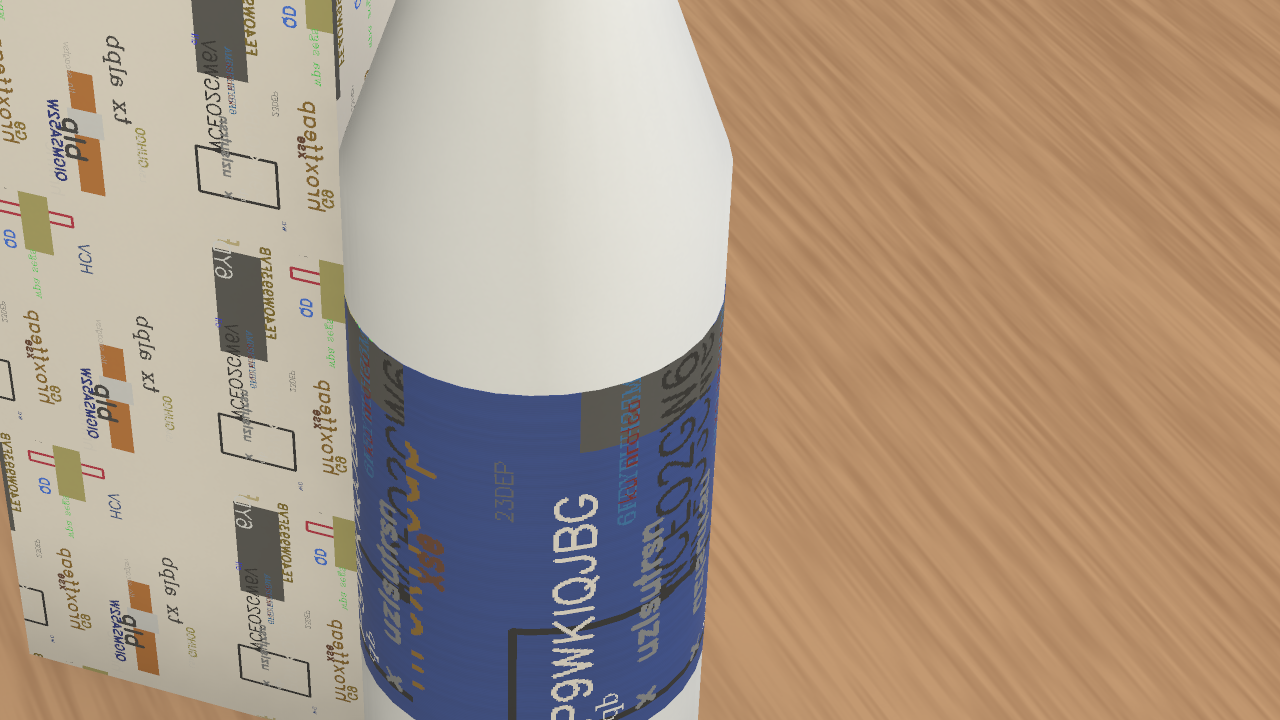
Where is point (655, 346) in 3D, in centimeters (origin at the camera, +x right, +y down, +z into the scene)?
(0.2, -0.2, 39.0)

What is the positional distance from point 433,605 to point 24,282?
9.3 cm

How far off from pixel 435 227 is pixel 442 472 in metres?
0.044

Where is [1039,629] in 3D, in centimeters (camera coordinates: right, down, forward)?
(7.9, 5.4, 51.9)

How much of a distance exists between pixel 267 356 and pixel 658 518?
0.244 ft

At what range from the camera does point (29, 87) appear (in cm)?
42.0

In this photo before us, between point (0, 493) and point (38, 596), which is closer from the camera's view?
point (38, 596)

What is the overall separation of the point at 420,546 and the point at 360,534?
2.0cm

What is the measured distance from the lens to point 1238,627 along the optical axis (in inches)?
20.51

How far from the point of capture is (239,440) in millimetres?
451

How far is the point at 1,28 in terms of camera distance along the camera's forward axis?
414 millimetres

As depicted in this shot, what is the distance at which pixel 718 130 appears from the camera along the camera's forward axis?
392 mm

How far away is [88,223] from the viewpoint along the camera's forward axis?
1.420 feet

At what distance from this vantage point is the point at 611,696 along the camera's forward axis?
43.0cm

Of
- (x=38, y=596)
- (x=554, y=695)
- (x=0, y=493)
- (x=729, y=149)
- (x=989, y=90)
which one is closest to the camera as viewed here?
(x=729, y=149)

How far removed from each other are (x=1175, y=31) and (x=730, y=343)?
192 mm

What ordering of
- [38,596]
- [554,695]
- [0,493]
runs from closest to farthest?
[554,695]
[38,596]
[0,493]

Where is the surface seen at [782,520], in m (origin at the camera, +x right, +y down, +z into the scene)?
(0.030, 0.033, 0.543)

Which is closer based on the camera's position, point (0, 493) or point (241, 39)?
point (241, 39)

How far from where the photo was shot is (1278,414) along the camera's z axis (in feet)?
1.890

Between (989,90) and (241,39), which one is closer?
(241,39)

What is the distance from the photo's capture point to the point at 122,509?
47.1cm
